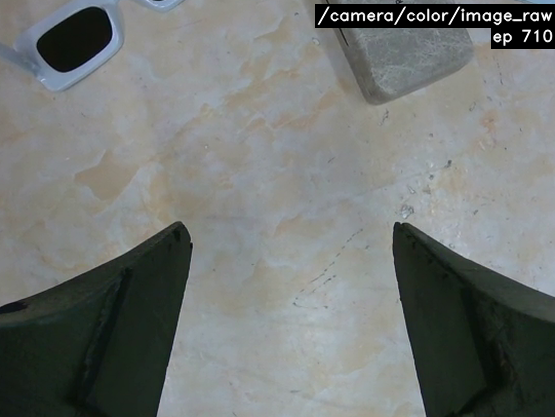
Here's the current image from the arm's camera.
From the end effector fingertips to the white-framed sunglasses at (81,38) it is 21.0 centimeters.
